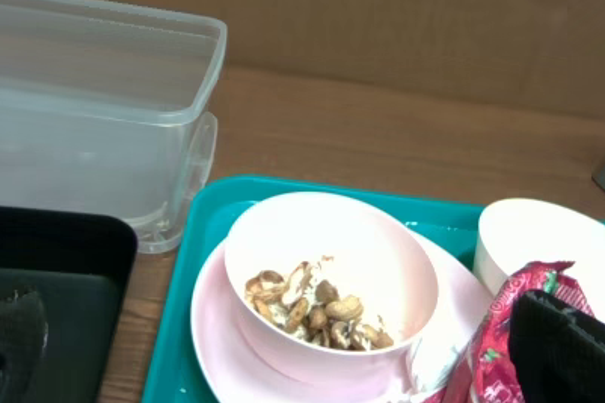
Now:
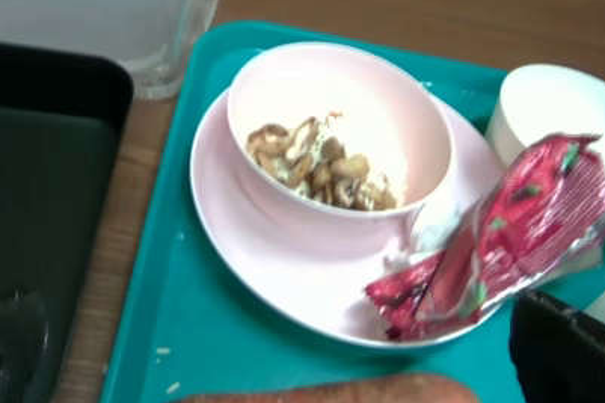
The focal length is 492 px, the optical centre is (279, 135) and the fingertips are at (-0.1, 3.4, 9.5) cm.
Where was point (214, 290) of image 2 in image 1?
out of view
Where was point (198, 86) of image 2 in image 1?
[197, 238]
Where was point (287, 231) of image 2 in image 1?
[287, 378]
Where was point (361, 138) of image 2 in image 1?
[354, 280]
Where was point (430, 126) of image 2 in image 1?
[416, 262]
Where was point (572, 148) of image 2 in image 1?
[550, 276]
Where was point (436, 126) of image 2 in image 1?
[421, 262]
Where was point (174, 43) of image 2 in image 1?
[173, 199]
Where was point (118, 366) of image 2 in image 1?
out of view
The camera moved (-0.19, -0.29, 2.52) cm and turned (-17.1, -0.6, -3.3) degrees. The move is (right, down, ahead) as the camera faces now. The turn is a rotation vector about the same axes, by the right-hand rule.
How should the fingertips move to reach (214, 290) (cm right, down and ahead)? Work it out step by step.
In image 1: out of view, so can't triangulate
Estimated depth ≈ 23.2 cm
Right of the camera = (x - centre x) * depth / focal length = (214 - 279) * 23.2 / 492 = -3.1 cm
Down from the camera = (y - centre y) * depth / focal length = (290 - 135) * 23.2 / 492 = 7.3 cm
From the fingertips = (right, down, depth) - fingertips = (-3.1, 7.3, 23.2) - (-0.1, 3.4, 9.5) = (-3.0, 3.9, 13.7) cm
Between the fingers? no
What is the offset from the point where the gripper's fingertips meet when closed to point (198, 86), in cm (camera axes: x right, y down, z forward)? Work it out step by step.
In image 1: (197, 238)
Lens distortion: small
With the camera's turn undone = (197, 238) rotated by (17.1, 0.6, 3.3) degrees = (202, 85)
Disparity in x = 202 - 198 = 4 px, too small to triangulate
Estimated depth ≈ 30.7 cm
Right of the camera = (x - centre x) * depth / focal length = (198 - 279) * 30.7 / 492 = -5.1 cm
Down from the camera = (y - centre y) * depth / focal length = (86 - 135) * 30.7 / 492 = -3.1 cm
From the fingertips = (right, down, depth) - fingertips = (-5.1, -3.1, 30.7) - (-0.1, 3.4, 9.5) = (-5.0, -6.5, 21.2) cm
Between the fingers? no
